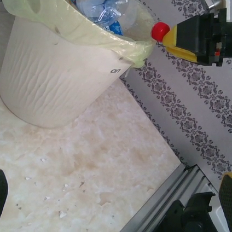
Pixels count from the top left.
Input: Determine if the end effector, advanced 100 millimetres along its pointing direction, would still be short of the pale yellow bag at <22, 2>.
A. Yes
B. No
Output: A.
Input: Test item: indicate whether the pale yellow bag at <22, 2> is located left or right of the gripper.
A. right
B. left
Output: B.
